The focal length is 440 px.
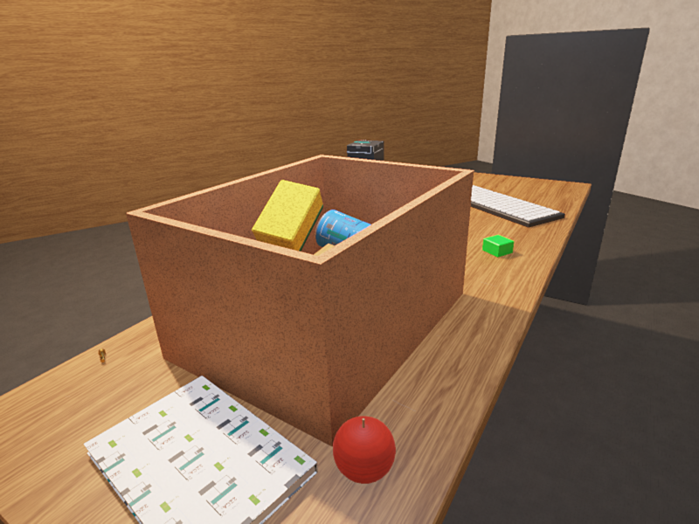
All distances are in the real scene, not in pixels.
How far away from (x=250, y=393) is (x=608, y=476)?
1.059 m

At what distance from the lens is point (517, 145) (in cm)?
178.9

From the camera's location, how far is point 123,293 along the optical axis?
212.1cm

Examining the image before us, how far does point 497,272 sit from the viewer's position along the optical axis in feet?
2.783

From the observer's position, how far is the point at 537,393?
4.603 ft

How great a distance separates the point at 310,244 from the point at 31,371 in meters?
1.379

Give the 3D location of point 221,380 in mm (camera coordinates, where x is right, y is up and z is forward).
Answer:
(-164, -151, 557)

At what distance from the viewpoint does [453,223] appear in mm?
653

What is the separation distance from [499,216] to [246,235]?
2.326 ft

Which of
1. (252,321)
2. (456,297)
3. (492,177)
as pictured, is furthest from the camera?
(492,177)

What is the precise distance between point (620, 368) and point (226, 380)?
4.793 feet

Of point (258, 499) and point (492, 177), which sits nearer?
point (258, 499)

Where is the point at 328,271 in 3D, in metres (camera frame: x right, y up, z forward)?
(-0.019, -0.008, 0.397)

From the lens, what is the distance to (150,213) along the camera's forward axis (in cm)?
55.1

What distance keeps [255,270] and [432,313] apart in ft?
1.061

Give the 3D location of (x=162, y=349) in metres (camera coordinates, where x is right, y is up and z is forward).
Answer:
(-0.265, -0.125, 0.618)

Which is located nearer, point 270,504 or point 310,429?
point 270,504

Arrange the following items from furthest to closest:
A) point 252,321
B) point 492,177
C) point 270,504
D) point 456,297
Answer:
point 492,177
point 456,297
point 252,321
point 270,504

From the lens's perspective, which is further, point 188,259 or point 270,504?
point 188,259

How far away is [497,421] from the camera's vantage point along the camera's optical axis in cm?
130.1

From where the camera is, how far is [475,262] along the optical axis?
35.08 inches

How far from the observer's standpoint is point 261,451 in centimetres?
45.5

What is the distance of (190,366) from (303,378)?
21.3cm
